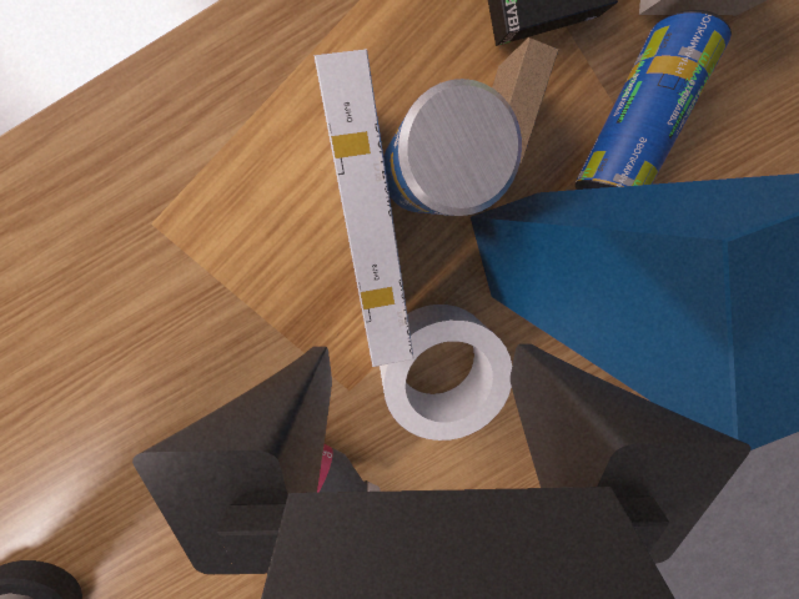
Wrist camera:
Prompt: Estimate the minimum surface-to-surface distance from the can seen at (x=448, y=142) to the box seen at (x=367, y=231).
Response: 6 millimetres.

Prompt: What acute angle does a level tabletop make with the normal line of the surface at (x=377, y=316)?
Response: 90°.

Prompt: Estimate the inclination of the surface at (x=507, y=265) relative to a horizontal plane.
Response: 90°.

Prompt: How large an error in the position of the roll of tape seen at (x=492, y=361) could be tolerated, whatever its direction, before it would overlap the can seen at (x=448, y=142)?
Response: 85 millimetres.

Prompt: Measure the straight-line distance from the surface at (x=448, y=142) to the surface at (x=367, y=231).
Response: 65 millimetres.

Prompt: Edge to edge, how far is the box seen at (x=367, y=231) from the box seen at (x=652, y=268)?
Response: 78 millimetres.

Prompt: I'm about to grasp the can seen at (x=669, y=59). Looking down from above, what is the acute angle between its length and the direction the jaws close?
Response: 67°.

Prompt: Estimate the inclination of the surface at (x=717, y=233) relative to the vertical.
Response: 0°.

